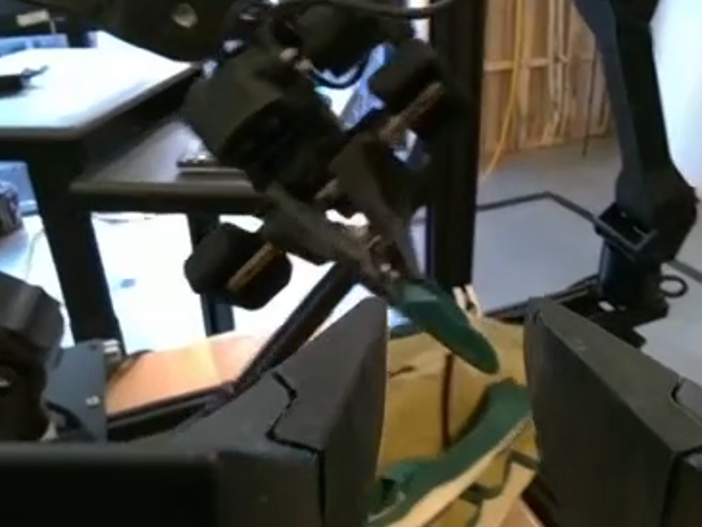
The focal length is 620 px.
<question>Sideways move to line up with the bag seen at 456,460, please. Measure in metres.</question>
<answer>Roughly 0.023 metres right for the bag seen at 456,460.</answer>
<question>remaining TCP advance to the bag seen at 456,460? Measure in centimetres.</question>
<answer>I'd say 18.7 centimetres.</answer>
